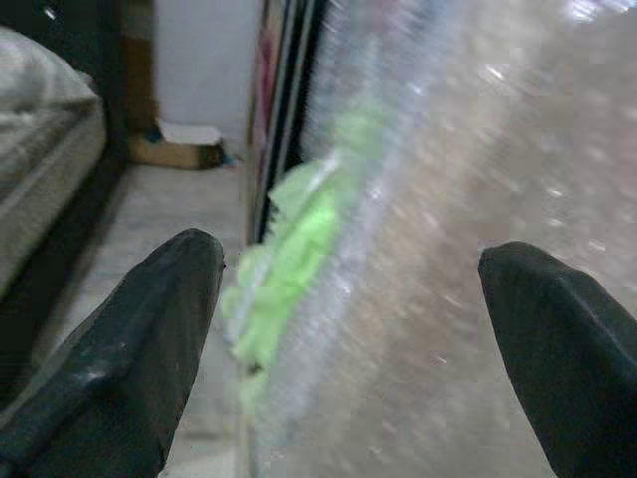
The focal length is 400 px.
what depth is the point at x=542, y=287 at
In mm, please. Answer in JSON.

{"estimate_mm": 76}

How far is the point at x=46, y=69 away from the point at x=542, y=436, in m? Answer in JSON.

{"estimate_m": 1.146}

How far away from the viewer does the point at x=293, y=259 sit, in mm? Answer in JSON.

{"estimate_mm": 705}

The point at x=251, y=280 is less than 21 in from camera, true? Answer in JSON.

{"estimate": false}

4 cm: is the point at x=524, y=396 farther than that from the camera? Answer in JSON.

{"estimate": true}

